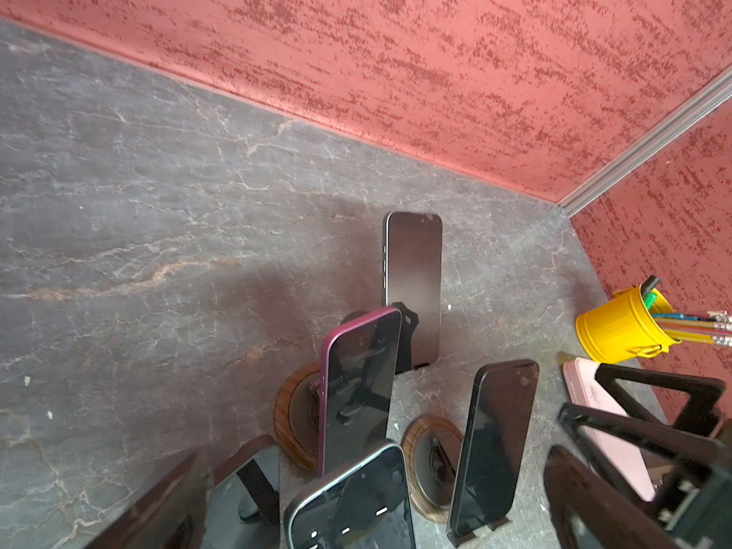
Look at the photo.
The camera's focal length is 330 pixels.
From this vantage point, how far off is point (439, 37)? 18.6 in
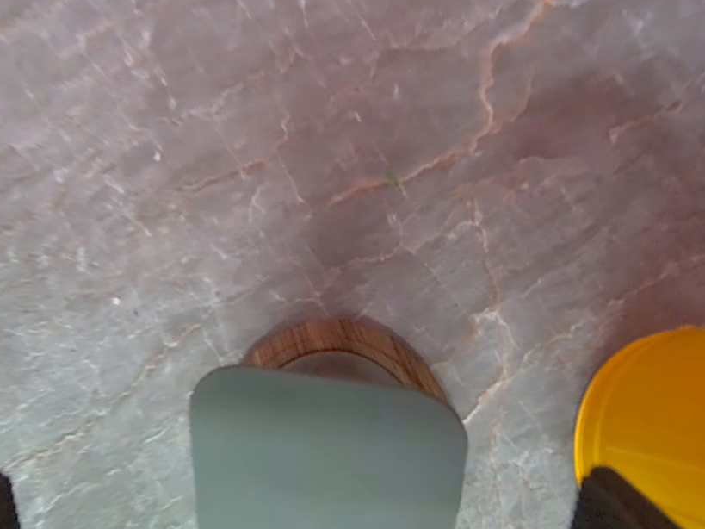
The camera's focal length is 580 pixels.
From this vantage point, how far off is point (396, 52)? 10.4 in
